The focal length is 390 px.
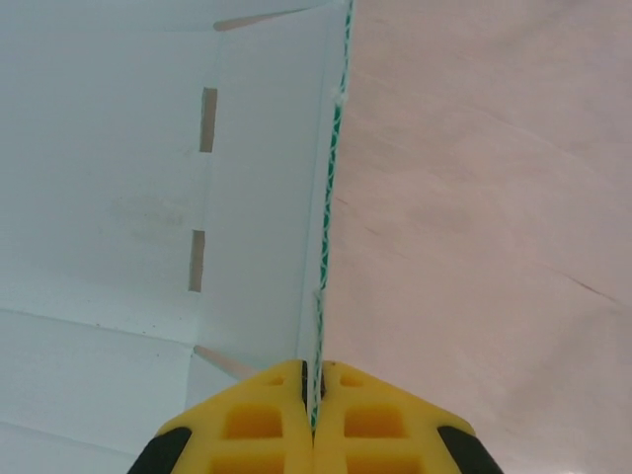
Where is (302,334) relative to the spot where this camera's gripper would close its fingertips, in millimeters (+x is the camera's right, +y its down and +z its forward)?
(-4, 4, 66)

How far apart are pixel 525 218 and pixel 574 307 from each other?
0.04 meters

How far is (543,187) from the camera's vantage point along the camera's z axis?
15.9 centimetres

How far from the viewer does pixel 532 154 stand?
0.16m

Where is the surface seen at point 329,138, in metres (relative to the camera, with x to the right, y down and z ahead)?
(0.008, -0.040, 0.156)

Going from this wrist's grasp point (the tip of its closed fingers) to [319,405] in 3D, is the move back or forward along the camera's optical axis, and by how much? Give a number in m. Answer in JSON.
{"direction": "back", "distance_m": 0.022}

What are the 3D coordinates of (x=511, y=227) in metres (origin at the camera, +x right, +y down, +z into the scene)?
(0.083, -0.004, 0.160)

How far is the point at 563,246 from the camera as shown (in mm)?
160

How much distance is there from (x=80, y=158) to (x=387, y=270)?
137 millimetres

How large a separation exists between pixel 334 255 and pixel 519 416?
104 millimetres

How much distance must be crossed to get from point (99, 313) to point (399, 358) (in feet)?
0.42

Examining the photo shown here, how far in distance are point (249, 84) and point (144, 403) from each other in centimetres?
14.1

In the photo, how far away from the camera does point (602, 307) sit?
16.1 cm

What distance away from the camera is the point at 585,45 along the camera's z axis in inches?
6.21

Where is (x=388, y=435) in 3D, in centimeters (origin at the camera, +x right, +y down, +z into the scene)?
(1.4, 3.6, 7.1)

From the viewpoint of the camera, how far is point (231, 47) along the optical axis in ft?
0.51

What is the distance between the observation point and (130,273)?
0.535 ft

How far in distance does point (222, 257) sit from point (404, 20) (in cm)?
12.2

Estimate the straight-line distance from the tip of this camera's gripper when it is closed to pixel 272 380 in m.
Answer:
0.02

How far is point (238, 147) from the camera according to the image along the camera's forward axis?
157 mm

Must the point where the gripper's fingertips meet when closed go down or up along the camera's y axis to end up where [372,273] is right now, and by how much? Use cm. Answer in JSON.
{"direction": "up", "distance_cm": 2.1}

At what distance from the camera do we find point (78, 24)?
0.522ft
